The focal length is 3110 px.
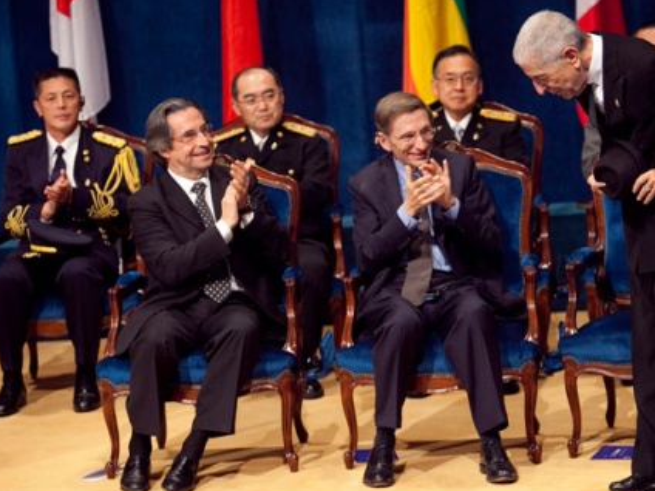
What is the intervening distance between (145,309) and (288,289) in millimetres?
546

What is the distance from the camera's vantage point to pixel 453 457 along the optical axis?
36.6 feet

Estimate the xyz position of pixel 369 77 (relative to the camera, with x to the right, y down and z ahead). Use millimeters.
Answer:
(229, -903, 16748)

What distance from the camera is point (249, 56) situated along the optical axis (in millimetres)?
15987

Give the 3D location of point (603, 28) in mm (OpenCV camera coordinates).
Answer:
(1404, -1105, 15811)

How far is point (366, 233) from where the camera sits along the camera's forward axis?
11.2 m

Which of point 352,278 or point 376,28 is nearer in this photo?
point 352,278

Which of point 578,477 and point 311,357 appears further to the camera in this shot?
point 311,357

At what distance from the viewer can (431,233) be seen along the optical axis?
11.2 metres

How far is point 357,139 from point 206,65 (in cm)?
92

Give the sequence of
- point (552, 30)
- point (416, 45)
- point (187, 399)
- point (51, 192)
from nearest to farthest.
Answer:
point (552, 30)
point (187, 399)
point (51, 192)
point (416, 45)

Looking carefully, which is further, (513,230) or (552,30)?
(513,230)

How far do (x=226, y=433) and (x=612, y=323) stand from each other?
1.40 m

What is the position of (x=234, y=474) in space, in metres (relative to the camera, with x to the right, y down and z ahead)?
(-0.33, 0.82, 11.13)

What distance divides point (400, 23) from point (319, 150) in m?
2.89

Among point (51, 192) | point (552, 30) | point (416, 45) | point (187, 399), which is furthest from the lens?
point (416, 45)

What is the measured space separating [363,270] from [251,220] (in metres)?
0.45

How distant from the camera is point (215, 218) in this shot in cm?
1152

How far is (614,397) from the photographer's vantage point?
38.0ft

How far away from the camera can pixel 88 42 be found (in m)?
16.2

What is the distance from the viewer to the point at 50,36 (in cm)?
1691

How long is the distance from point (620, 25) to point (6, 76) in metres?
3.39

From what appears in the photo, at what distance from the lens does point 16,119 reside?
55.4ft
